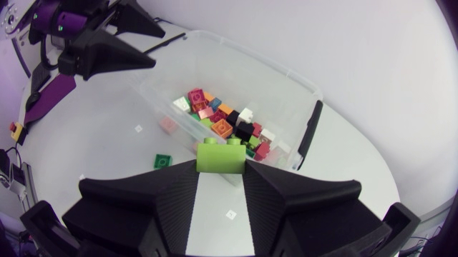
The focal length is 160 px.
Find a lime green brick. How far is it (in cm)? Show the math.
Location: (221, 155)
Edges: (197, 155), (245, 156)
Apparent size = √((245 - 197)² + (156 - 155)²) = 48 px
Real size ≈ 3.1 cm
Distance from the camera = focal length × real size / apparent size = 160 × 3.1 / 48 = 10.3 cm
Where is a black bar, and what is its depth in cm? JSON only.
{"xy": [310, 132], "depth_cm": 17.3}
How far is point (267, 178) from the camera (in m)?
0.06
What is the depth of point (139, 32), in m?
0.19
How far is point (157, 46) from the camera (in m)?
0.25
